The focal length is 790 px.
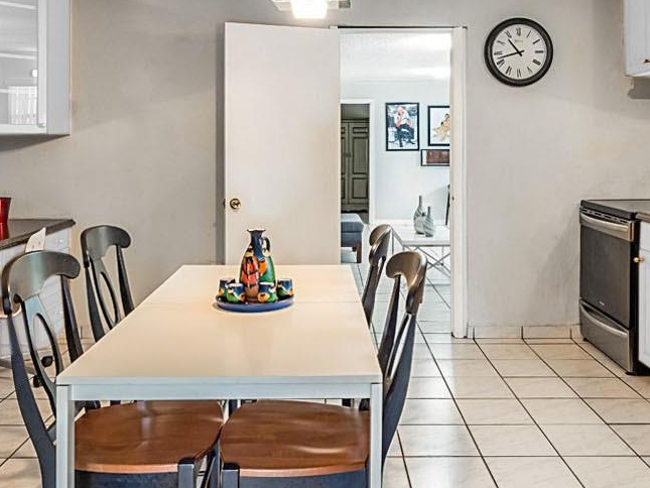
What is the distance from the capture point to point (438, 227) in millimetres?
8687

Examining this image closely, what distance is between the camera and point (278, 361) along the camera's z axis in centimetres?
194

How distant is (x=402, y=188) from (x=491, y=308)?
626 cm

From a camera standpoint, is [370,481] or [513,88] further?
[513,88]

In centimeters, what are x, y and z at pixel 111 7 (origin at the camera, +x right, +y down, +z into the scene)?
(-135, -149, 483)

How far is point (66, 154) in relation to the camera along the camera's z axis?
193 inches

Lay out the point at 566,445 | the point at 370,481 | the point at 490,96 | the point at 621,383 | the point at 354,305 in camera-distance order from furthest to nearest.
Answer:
1. the point at 490,96
2. the point at 621,383
3. the point at 566,445
4. the point at 354,305
5. the point at 370,481

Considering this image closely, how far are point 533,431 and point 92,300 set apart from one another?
6.35 feet

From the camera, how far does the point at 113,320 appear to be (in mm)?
3676

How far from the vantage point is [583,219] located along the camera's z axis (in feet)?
16.1

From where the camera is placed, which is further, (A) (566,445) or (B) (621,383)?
(B) (621,383)

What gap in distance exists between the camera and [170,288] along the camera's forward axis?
2.86 meters

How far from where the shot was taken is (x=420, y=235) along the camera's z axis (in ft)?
24.8

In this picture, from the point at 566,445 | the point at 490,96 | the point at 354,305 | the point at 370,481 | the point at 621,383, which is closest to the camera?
the point at 370,481

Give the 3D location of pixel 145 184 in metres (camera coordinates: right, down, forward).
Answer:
(-1.14, -0.39, 4.96)

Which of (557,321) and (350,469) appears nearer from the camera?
(350,469)

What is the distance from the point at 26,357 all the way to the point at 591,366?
3273 millimetres

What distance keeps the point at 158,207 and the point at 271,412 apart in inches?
112

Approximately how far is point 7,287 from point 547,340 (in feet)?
12.3

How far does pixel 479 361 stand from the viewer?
4.58 metres

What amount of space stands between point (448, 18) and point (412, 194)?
6.44 meters

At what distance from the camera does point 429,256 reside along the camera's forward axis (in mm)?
7944

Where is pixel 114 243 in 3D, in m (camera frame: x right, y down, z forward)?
(-0.85, -0.01, 3.18)
